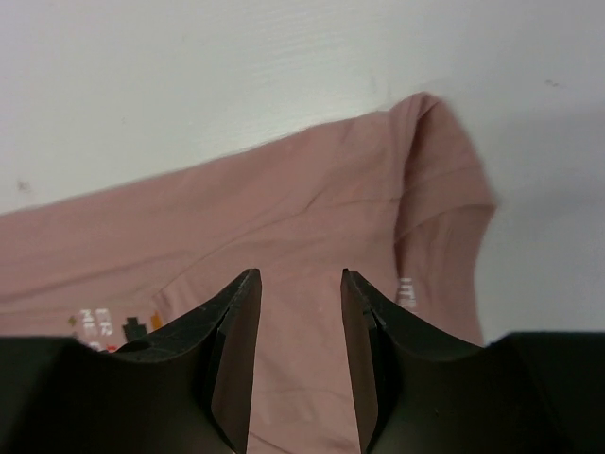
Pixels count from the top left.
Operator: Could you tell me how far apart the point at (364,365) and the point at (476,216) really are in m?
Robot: 0.170 m
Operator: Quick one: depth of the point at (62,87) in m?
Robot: 0.312 m
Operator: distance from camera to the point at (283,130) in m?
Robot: 0.257 m
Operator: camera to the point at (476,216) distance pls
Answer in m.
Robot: 0.227 m
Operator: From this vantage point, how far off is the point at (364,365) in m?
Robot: 0.090 m
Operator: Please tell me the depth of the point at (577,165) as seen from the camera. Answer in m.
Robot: 0.205 m
